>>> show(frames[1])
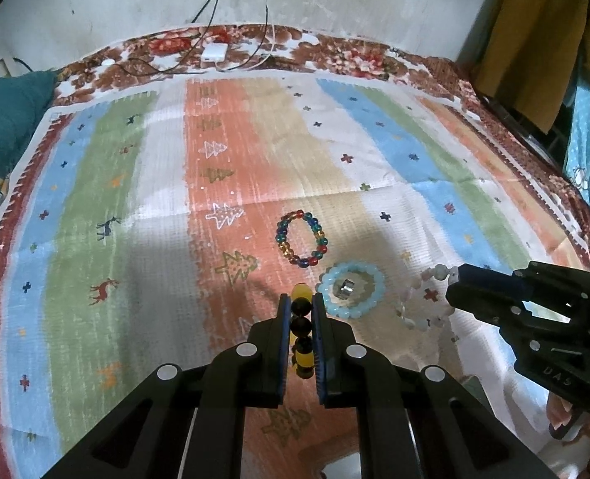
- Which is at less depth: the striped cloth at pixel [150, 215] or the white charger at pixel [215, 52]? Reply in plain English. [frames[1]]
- The striped cloth is closest.
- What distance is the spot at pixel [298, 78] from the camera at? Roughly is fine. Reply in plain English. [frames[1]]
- 55 centimetres.
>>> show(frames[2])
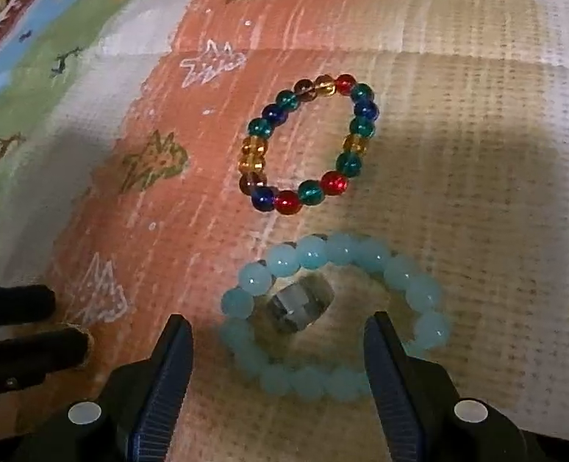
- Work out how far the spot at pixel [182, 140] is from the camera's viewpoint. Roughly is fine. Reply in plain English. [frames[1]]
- The spot at pixel [182, 140] sits about 34 centimetres away.
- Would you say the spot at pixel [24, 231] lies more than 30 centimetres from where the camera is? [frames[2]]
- No
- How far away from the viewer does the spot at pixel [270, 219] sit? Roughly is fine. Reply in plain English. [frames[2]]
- 17 centimetres, roughly.
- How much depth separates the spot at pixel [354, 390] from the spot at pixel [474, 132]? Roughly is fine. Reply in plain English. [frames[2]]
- It's 3 centimetres deeper.
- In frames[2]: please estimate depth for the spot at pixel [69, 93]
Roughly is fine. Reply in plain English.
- Roughly 27 centimetres.
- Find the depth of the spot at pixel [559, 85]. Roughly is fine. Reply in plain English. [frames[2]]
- That's 16 centimetres.
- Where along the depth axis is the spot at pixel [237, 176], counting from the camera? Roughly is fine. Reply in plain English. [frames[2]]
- About 19 centimetres.
